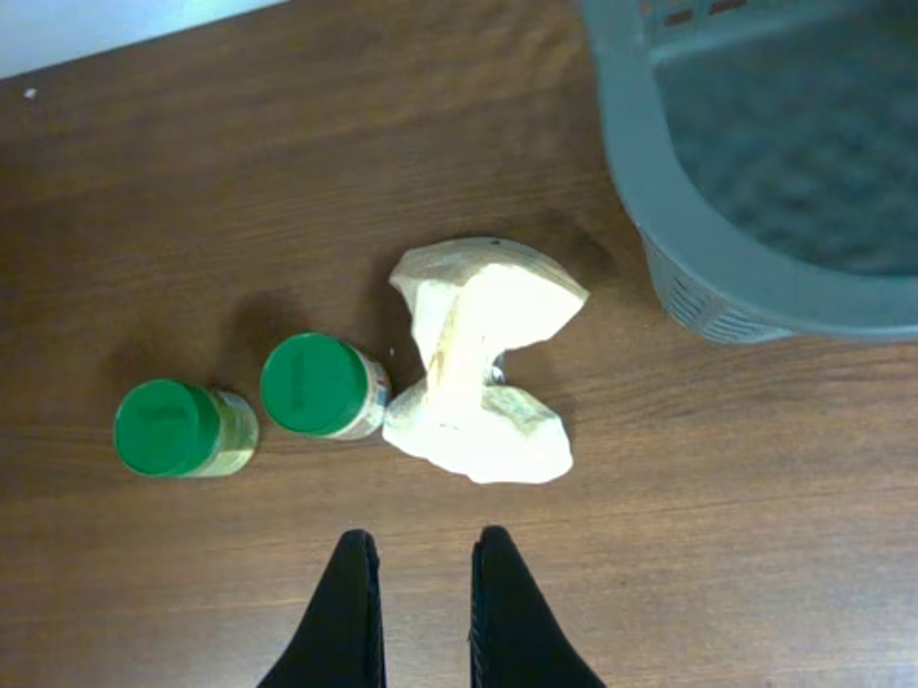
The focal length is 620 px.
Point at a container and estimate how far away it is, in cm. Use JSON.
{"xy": [184, 423], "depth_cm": 41.1}
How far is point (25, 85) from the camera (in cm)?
61.7
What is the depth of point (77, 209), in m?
0.573
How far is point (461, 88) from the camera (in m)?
0.513
